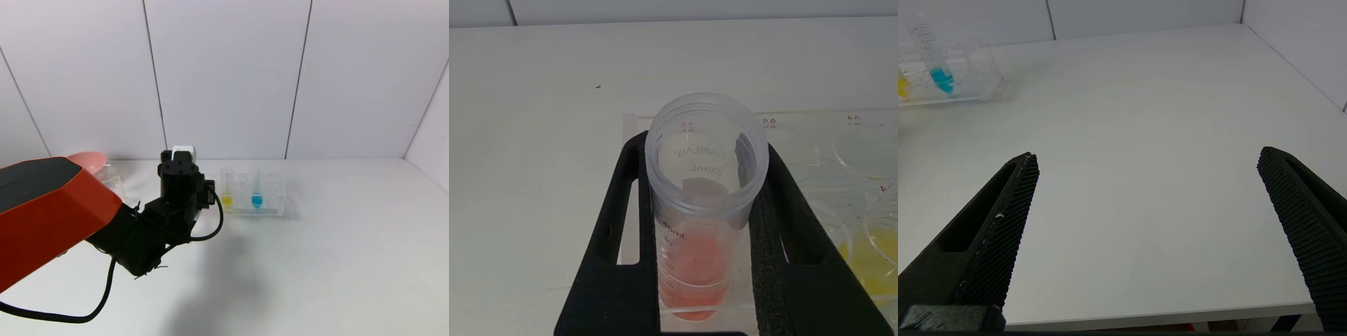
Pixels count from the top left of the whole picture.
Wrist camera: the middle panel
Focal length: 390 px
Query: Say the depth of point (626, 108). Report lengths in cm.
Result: About 27.1 cm
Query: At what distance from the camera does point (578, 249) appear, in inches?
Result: About 8.3 in
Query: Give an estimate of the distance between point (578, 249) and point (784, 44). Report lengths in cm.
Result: About 22.8 cm
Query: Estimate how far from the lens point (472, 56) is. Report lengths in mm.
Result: About 299 mm
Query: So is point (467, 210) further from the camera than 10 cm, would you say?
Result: Yes
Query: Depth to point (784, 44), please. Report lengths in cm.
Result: About 31.5 cm
